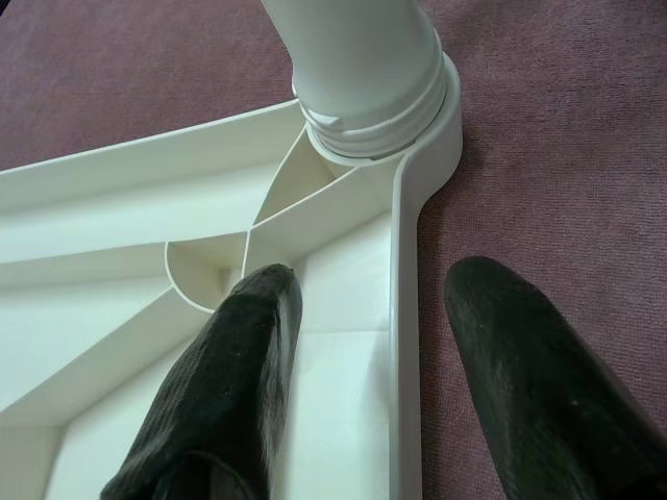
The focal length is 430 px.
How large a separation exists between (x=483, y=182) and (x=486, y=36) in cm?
7.4

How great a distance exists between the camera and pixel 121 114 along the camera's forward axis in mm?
298

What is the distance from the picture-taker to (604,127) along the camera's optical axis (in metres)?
0.15

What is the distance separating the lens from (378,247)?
171 mm

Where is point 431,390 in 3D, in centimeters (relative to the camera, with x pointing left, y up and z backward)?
(-3.2, -4.8, -14.3)

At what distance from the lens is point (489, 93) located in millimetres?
177

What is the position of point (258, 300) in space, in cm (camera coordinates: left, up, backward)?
(1.4, -0.9, -7.4)

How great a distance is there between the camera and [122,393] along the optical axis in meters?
0.20

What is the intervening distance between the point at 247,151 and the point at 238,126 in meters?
0.02

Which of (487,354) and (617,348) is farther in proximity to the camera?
(617,348)

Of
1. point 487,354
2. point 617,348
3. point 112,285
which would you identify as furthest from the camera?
point 112,285

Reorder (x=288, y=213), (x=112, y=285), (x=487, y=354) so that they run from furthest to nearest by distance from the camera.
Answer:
(x=112, y=285), (x=288, y=213), (x=487, y=354)

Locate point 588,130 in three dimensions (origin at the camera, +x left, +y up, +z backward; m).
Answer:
(-0.091, 0.043, -0.153)

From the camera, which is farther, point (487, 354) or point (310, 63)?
point (310, 63)

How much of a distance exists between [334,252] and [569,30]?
133 millimetres

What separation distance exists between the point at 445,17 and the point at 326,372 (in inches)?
6.83

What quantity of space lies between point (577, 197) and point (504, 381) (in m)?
0.10

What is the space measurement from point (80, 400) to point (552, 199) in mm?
224

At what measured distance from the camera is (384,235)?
0.562ft

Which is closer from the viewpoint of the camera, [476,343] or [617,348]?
[476,343]

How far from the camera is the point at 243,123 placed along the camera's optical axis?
0.19 meters

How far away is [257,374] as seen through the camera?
0.06m

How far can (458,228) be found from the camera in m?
0.16
